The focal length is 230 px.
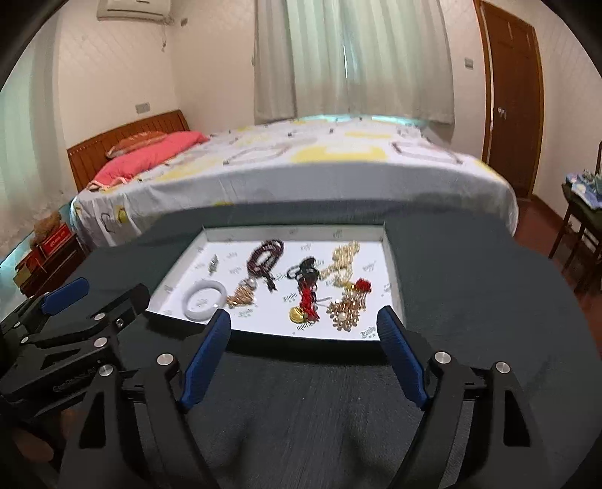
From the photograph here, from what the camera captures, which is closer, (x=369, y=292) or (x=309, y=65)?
(x=369, y=292)

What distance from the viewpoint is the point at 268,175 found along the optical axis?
0.571 m

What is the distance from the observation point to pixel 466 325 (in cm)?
21.6

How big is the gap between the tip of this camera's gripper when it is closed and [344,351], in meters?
0.105

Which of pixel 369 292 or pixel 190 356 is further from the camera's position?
pixel 369 292

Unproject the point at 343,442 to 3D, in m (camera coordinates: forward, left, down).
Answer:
(0.145, -0.034, 0.163)

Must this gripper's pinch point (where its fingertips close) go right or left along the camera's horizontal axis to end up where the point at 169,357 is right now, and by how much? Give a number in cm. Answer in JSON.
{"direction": "left", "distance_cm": 5.2}

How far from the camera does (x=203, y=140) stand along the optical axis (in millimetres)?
1495

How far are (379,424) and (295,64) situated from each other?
2.024 meters

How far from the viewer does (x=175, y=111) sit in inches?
67.05

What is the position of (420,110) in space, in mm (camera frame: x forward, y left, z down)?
(1392, -913, -1109)

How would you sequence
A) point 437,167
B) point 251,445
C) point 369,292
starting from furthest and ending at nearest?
point 437,167, point 369,292, point 251,445

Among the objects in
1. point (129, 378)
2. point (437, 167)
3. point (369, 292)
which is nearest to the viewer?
point (129, 378)

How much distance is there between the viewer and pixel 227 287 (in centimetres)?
31.7

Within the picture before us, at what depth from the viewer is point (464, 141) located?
1.489 m

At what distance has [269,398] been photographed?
0.187m

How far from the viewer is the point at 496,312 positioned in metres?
0.217

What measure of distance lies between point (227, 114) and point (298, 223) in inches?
78.61

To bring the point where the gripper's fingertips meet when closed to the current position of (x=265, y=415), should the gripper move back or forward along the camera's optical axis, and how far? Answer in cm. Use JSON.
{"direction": "forward", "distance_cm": 4.4}

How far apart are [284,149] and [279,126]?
0.870 meters

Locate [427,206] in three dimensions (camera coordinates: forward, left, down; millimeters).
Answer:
(479, -291, -107)

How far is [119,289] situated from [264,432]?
1.227ft

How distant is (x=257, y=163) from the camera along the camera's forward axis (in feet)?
2.033

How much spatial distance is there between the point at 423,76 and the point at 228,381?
205.8 centimetres

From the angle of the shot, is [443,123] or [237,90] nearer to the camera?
[443,123]

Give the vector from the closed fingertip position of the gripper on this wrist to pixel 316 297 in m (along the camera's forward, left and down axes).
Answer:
(0.154, -0.014, 0.020)

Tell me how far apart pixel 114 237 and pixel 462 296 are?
49.12 inches
